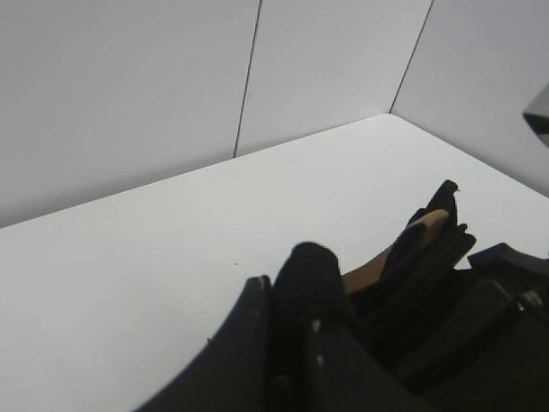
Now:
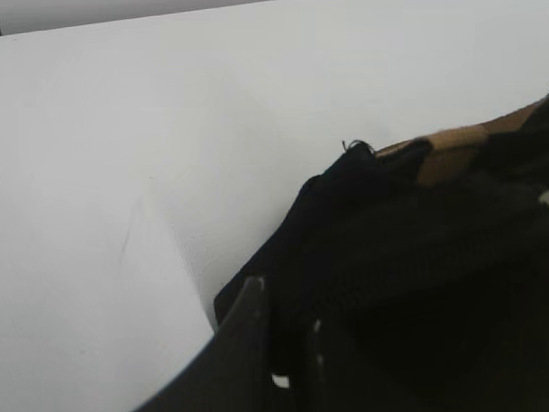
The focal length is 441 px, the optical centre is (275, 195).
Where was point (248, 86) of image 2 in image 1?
[144, 265]
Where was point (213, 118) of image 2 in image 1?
[110, 304]
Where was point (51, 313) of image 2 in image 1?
out of view
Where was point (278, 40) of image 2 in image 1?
[169, 215]
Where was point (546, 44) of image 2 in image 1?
[402, 175]
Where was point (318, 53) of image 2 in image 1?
[208, 220]
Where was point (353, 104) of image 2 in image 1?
[246, 260]
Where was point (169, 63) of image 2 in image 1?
[64, 259]
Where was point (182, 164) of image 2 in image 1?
[80, 360]
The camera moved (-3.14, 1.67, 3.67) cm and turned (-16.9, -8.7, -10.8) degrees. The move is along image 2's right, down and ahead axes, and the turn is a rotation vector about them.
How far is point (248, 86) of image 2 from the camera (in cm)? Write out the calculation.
In image 1: (144, 265)
Lens distortion: small
Without the rotation = (144, 265) rotated by (16.9, 8.7, 10.8) degrees = (216, 115)
Disparity in x = 216 − 248 = -32 px
Pixels from centre = 216 − 275 = -59 px
Depth = (focal length × move right − pixels from centre × move ahead) / disparity = (441 × (-3.14) − (-59) × 3.67) / (-32) = (-1384.74 − (-216.53)) / (-32) = -1168.21 / (-32) = 36.5 cm
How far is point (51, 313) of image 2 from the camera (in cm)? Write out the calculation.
In image 1: out of view, so can't triangulate
Estimated depth ≈ 24.2 cm
